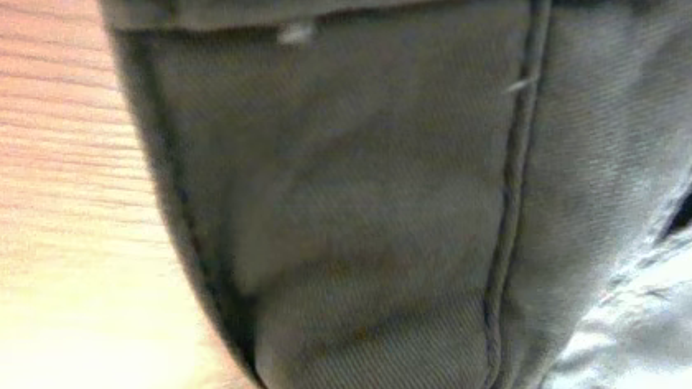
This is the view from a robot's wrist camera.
<question>From this vantage point, how far off is the spot at [116, 198]?
a: 25.0 cm
b: 14.5 cm</question>
<answer>b</answer>
<question>Who's closer to the camera, the spot at [104, 351] or the spot at [0, 126]?
a: the spot at [104, 351]
b: the spot at [0, 126]</question>
<answer>b</answer>
<question>What depth does the camera see the spot at [32, 323] at?
a: 17.4 cm
b: 59.8 cm
c: 32.3 cm</question>
<answer>a</answer>
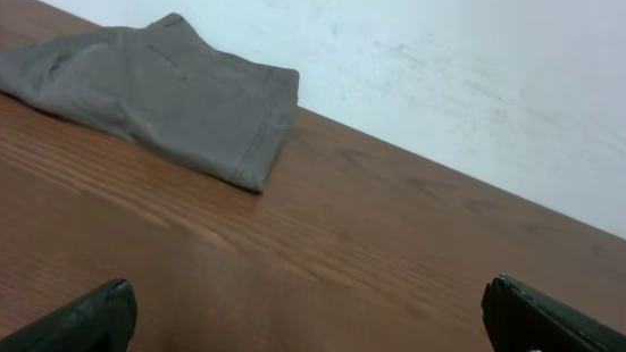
<question>From this vantage point, how far off is the spot at [111, 181]?
a: 32.4 cm
b: 20.6 cm</question>
<answer>a</answer>
<question>Who's closer to the camera, the spot at [21, 52] or the spot at [395, 6]?
a: the spot at [395, 6]
b: the spot at [21, 52]</question>
<answer>b</answer>
<question>What depth does the camera see the pale wall at [490, 64] at?
a: 247.6 cm
b: 115.3 cm
c: 531.7 cm
d: 53.7 cm</question>
<answer>d</answer>
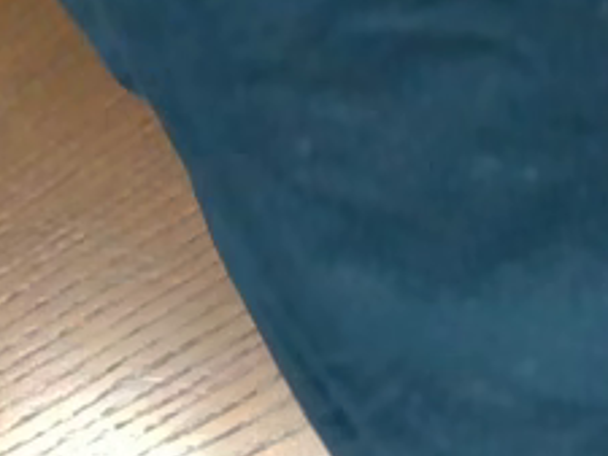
<question>From this vantage point, how far off is the navy shorts at [517, 87]?
a: 24.5 cm
b: 15.7 cm</question>
<answer>a</answer>
<question>What depth does the camera see the spot at [22, 414] at?
a: 48.5 cm
b: 95.3 cm
c: 24.7 cm
d: 187.2 cm</question>
<answer>c</answer>
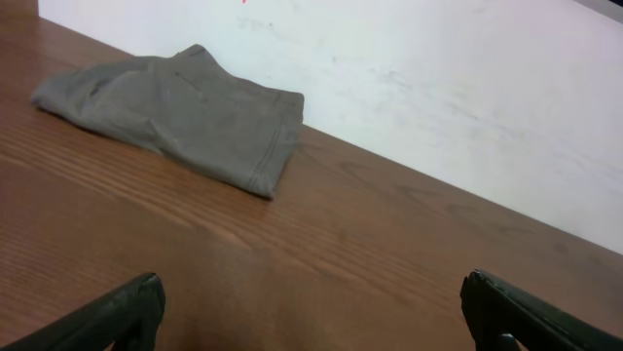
<question>From this vantage point, how far off is the spot at [388, 259]?
a: 136.6 cm
b: 259.3 cm
c: 71.9 cm
d: 37.9 cm</question>
<answer>d</answer>
<question>What depth does the camera see the white wall at [439, 79] at?
a: 53.7 cm
b: 83.4 cm</question>
<answer>a</answer>
